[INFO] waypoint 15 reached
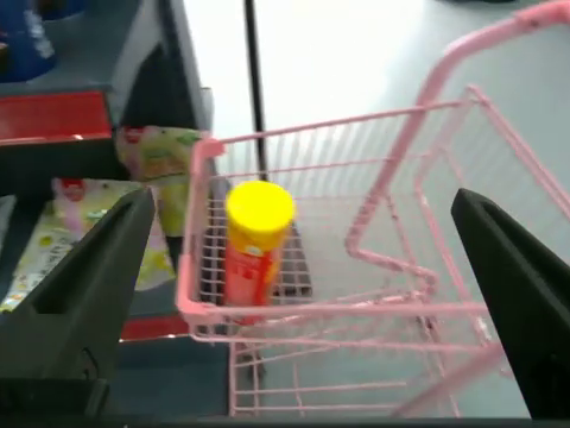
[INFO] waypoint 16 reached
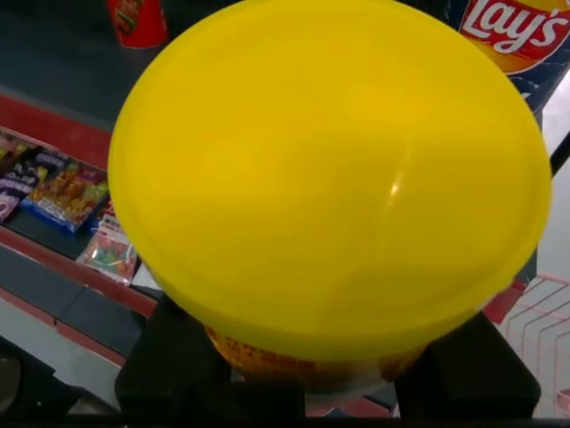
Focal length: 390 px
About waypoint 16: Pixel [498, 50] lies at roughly 0.6 ft from the camera.
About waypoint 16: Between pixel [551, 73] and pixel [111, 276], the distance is 2.4 ft.
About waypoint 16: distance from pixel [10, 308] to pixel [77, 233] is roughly 2.2 ft
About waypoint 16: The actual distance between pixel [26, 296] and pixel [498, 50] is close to 4.4 ft.
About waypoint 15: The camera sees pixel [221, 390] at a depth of 3.1 ft.
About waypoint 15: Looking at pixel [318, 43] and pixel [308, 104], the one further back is pixel [318, 43].
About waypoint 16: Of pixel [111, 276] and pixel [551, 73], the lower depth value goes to pixel [551, 73].
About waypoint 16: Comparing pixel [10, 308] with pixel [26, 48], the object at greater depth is pixel [10, 308].
